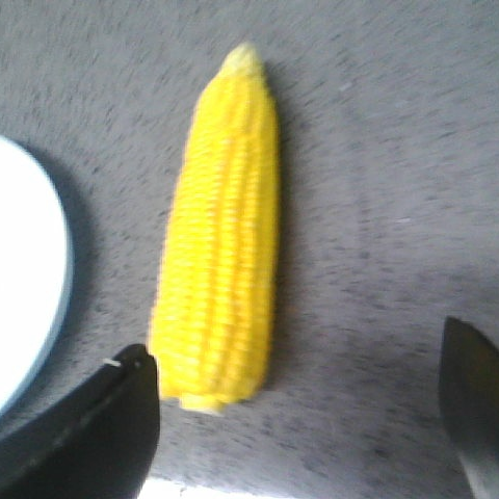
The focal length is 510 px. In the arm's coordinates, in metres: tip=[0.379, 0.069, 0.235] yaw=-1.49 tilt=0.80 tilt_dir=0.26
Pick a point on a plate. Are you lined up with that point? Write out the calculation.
Plate: at (17, 243)
Going straight down, the gripper lands at: (355, 421)
Error right in the image ≈ -0.173 m
Error up in the image ≈ 0.094 m
Image right, in the arm's axes = (cos(yaw), sin(yaw)) = (cos(-1.49), sin(-1.49)) = (0.081, -0.997)
Image up, in the arm's axes = (-sin(yaw), cos(yaw)) = (0.997, 0.081)
Move = error right * image right + error up * image up = -0.173 * (0.081, -0.997) + 0.094 * (0.997, 0.081) = (0.080, 0.180) m
Target = tip + move = (0.379, 0.069) + (0.080, 0.180) = (0.459, 0.249) m
Length of the move = sqrt(0.080^2 + 0.180^2) = 0.197 m
Lined up (within 0.02 m)? 0.197 >= 0.02, so no
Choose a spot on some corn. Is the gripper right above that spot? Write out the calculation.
Corn: at (210, 326)
Going straight down, the gripper lands at: (355, 421)
Error right in the image ≈ -0.050 m
Error up in the image ≈ 0.032 m
Image right, in the arm's axes = (cos(yaw), sin(yaw)) = (cos(-1.49), sin(-1.49)) = (0.081, -0.997)
Image up, in the arm's axes = (-sin(yaw), cos(yaw)) = (0.997, 0.081)
Move = error right * image right + error up * image up = -0.050 * (0.081, -0.997) + 0.032 * (0.997, 0.081) = (0.028, 0.052) m
Target = tip + move = (0.379, 0.069) + (0.028, 0.052) = (0.407, 0.121) m
Length of the move = sqrt(0.028^2 + 0.052^2) = 0.059 m
Lined up (within 0.02 m)? 0.059 >= 0.02, so no
